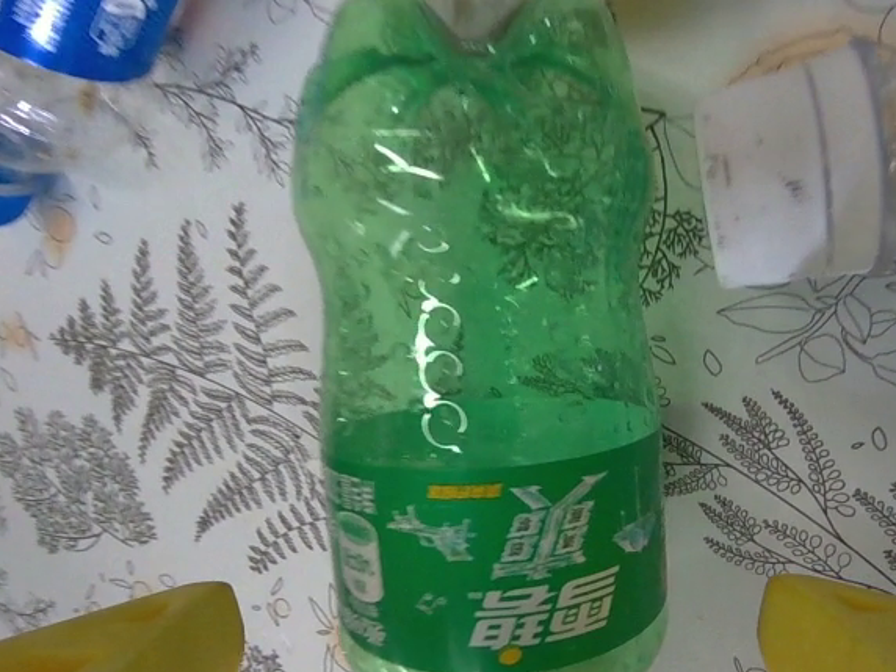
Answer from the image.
Operator: Against the green bottle, is the bright blue label down or up in the picture? Return JSON.
Robot: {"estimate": "up"}
Operator: Taking the bright blue label as the fixed target, in which direction, right or left, must the green bottle travel within the frame? Return JSON.
Robot: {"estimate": "left"}
Operator: to bring the bright blue label to the green bottle, closer to camera or farther from camera? Return JSON.
Robot: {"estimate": "closer"}
